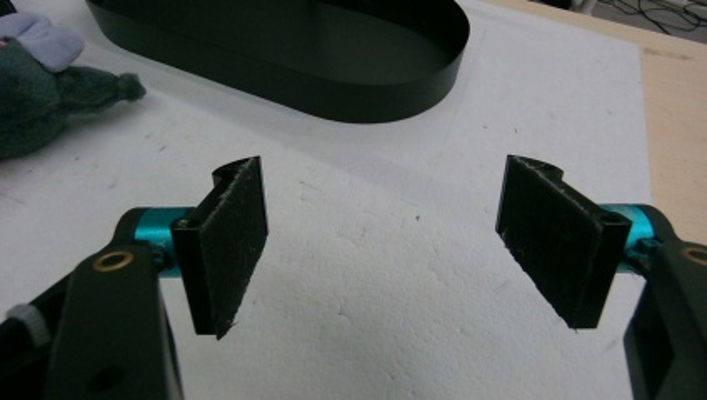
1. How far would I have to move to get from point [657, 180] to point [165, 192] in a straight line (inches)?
11.7 inches.
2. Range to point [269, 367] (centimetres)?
14.2 centimetres.
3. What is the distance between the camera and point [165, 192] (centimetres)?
18.9 centimetres.
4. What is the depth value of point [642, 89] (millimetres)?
300 millimetres.
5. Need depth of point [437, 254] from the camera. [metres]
0.177 metres.
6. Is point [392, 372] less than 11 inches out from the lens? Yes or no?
Yes.
